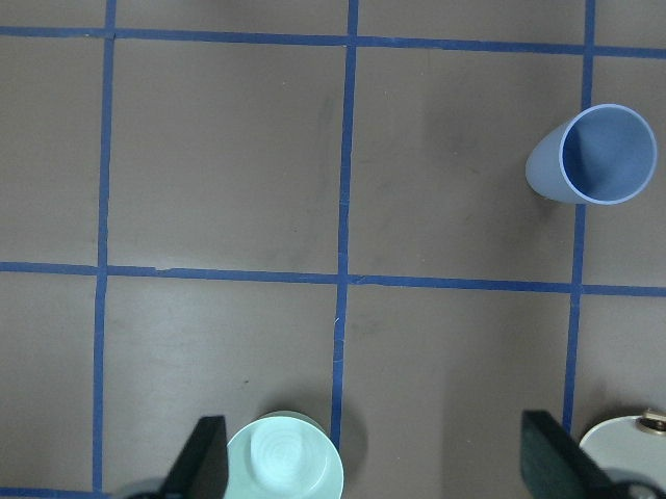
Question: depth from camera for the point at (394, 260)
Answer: 49.4cm

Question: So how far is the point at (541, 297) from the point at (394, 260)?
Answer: 15.5cm

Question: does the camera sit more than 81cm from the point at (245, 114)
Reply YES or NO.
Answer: NO

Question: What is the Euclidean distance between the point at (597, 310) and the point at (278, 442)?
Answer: 35.4cm

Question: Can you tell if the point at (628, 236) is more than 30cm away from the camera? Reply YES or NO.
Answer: YES

